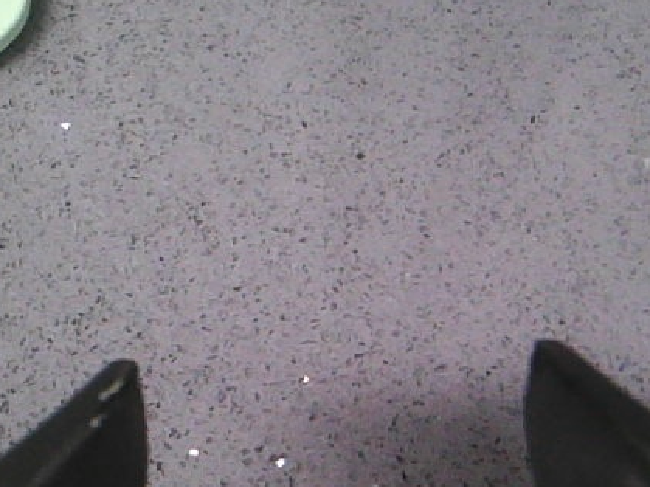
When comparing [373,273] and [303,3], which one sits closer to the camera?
[373,273]

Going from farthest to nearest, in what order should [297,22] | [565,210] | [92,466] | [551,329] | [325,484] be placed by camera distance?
[297,22] → [565,210] → [551,329] → [325,484] → [92,466]

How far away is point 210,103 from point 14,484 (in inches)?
9.54

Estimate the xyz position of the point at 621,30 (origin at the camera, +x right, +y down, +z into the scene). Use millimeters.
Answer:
(130, -93, 331)

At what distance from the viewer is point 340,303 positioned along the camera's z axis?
0.27 meters

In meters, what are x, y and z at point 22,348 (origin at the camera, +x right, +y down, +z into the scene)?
(-0.102, 0.035, 0.262)

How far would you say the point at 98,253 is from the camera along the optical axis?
0.912ft

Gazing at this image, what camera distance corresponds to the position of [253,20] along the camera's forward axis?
1.078ft

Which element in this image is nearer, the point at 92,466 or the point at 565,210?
the point at 92,466

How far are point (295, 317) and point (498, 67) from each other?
14.1 centimetres

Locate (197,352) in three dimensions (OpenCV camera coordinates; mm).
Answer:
(-43, 37, 263)

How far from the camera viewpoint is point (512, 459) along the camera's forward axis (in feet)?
0.82

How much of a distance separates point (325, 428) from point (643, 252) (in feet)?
0.44

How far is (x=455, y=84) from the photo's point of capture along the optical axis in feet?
1.04

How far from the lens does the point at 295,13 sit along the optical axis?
0.33 meters

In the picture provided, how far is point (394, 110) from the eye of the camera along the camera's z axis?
12.16 inches

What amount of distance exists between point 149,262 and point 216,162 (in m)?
0.05

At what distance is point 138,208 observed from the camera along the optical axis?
28.6cm

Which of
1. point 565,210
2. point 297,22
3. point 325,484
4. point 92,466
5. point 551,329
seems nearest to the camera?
point 92,466

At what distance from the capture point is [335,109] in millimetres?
309

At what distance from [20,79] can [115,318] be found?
11.5 centimetres

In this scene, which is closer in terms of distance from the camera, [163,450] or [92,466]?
[92,466]

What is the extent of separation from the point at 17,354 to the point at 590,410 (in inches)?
8.54
